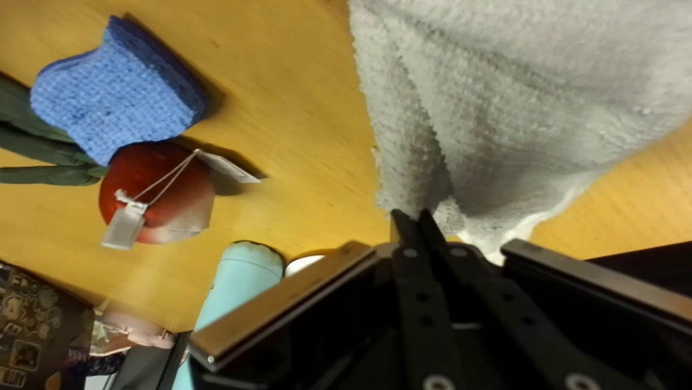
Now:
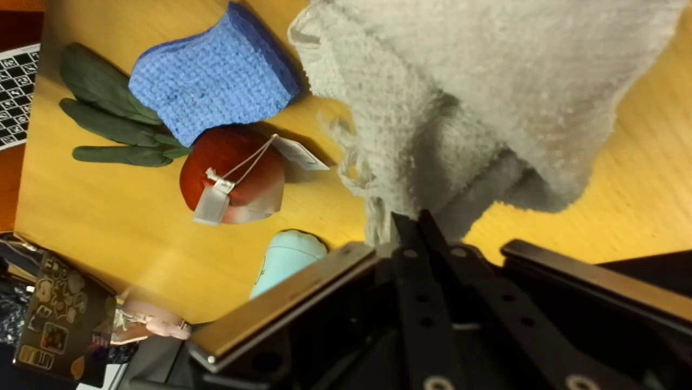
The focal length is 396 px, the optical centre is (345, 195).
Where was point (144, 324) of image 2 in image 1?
[125, 334]
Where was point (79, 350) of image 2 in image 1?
[53, 367]
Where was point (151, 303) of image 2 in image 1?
[130, 314]
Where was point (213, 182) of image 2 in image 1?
[124, 203]
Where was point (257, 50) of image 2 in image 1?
[149, 66]
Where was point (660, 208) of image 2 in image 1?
[596, 211]
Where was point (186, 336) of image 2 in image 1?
[168, 345]
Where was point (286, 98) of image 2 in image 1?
[189, 114]
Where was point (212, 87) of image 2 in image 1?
[116, 105]
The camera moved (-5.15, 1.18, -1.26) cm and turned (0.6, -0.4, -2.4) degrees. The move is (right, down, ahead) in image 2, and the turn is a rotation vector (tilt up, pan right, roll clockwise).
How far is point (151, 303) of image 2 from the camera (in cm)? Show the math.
Match in image 1: (130, 314)
Lens distortion: small
Without the rotation = (130, 314) rotated by (-0.6, 0.4, 2.4) degrees = (128, 309)
Parallax in x = 128 - 151 = -23 px
Pixels from centre = 128 - 345 = -217 px
Depth = (focal length * move right - pixels from centre * move ahead) / parallax = (396 * (-5.15) - (-217) * (-1.26)) / (-23) = (-2039.4 - 273.42) / (-23) = -2312.82 / (-23) = 100.6 cm
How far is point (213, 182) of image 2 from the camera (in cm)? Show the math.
Match in image 1: (124, 203)
Lens distortion: small
Without the rotation = (124, 203) rotated by (-0.6, 0.4, 2.4) degrees = (127, 198)
Parallax in x = 127 - 213 = -86 px
Pixels from centre = 127 - 345 = -218 px
Depth = (focal length * move right - pixels from centre * move ahead) / parallax = (396 * (-5.15) - (-218) * (-1.26)) / (-86) = (-2039.4 - 274.68) / (-86) = -2314.08 / (-86) = 26.9 cm
